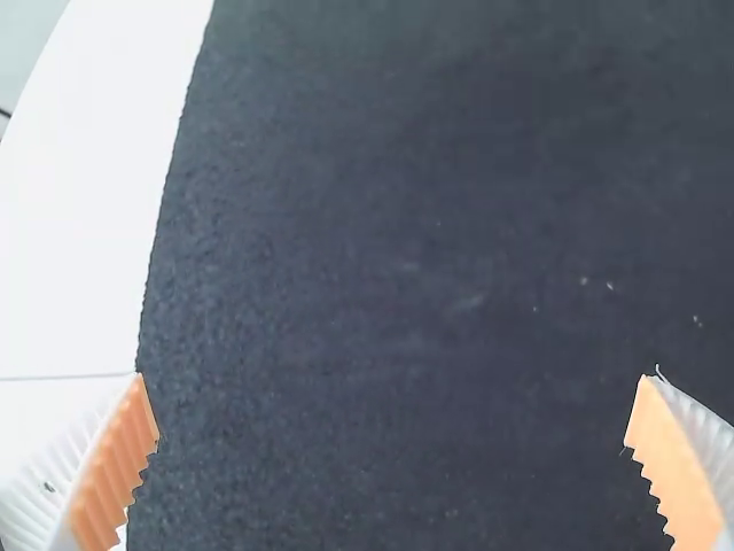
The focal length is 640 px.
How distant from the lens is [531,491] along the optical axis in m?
0.316

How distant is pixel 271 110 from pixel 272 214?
10.4 centimetres

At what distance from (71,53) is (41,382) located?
41.5 centimetres

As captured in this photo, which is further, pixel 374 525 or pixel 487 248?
pixel 487 248

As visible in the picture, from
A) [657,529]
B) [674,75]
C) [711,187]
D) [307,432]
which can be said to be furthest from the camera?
[674,75]

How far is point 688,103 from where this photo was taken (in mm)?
426

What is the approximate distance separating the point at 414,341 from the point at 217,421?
0.418ft

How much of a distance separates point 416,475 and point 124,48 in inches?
20.66

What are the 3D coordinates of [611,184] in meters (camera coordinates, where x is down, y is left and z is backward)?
(-0.069, -0.145, -0.399)

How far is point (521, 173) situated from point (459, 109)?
0.075 metres

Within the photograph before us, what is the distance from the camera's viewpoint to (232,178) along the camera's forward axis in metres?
0.447

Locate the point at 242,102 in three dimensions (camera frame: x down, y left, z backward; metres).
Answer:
(-0.151, 0.125, -0.486)

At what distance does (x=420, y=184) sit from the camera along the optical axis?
0.420 m

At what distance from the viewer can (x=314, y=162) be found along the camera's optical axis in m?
0.443

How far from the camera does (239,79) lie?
502 mm

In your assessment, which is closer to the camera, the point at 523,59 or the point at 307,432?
the point at 307,432

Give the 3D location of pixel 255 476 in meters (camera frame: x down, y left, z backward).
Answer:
(0.108, 0.080, -0.339)

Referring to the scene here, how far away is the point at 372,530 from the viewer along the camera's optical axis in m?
0.317

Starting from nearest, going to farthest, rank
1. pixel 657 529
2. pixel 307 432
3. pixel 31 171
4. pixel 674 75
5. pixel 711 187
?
pixel 657 529
pixel 307 432
pixel 711 187
pixel 674 75
pixel 31 171

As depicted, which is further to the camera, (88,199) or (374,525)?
(88,199)

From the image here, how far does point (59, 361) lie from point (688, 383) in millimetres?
424

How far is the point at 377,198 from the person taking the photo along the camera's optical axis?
419 mm

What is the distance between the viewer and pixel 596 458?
318 mm
